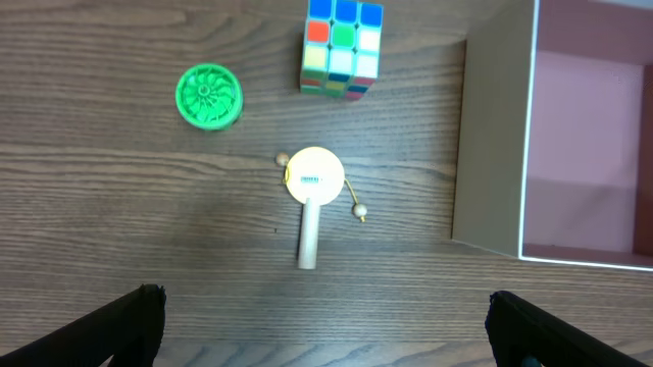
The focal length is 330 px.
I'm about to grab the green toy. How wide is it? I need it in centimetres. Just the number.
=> 5.1
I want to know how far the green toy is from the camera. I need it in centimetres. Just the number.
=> 26.0
